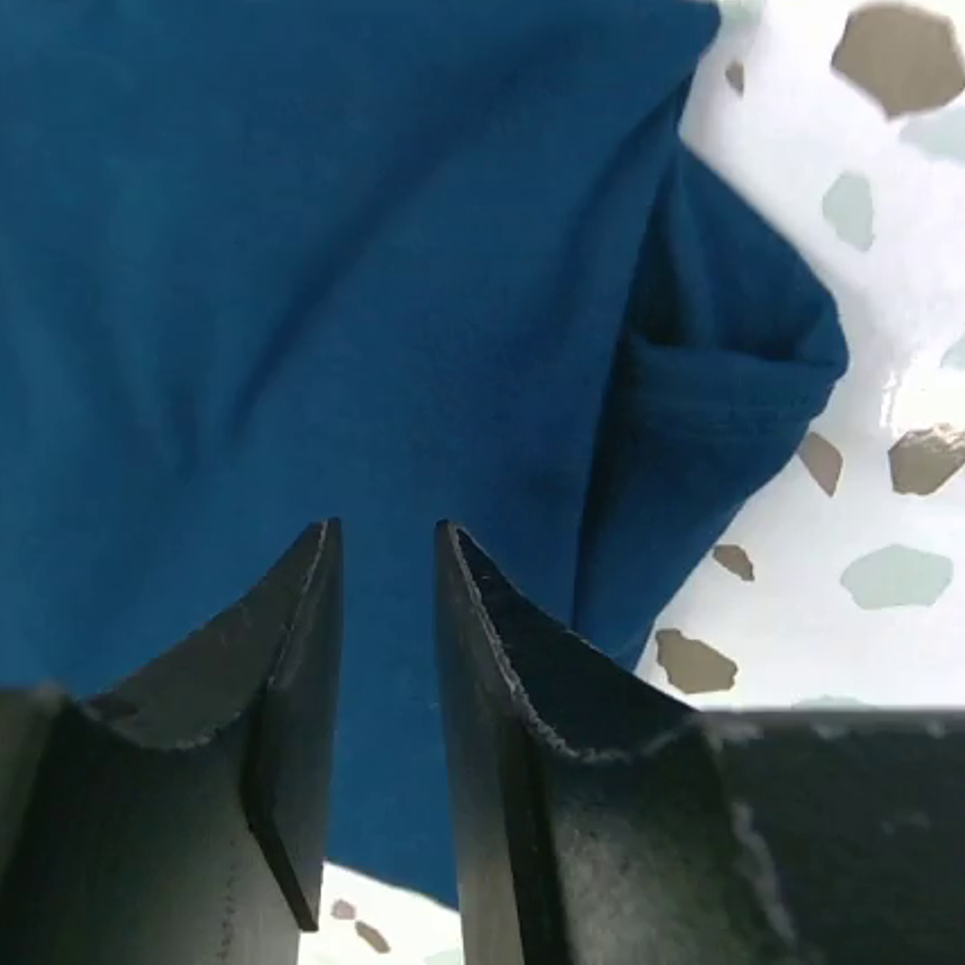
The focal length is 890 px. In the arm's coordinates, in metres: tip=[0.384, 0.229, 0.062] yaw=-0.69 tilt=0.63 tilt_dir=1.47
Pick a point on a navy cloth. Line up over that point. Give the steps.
Navy cloth: pixel (186, 258)
Where the gripper would land: (445, 476)
Gap right in the picture ≈ -0.057 m
Gap up in the picture ≈ 0.039 m
Picture right, in the arm's axes = (cos(yaw), sin(yaw)) = (cos(-0.69), sin(-0.69)) = (0.771, -0.637)
Picture up, in the arm's axes = (-sin(yaw), cos(yaw)) = (0.637, 0.771)
Move = gap right × picture right + gap up × picture up = -0.057 × (0.771, -0.637) + 0.039 × (0.637, 0.771) = (-0.019, 0.066) m
New position = tip + move = (0.384, 0.229) + (-0.019, 0.066) = (0.365, 0.295) m
Distance to move = √((-0.019)² + 0.066²) = 0.069 m
Lined up before the move (within 0.02 m)? 0.069 ≥ 0.02, so no
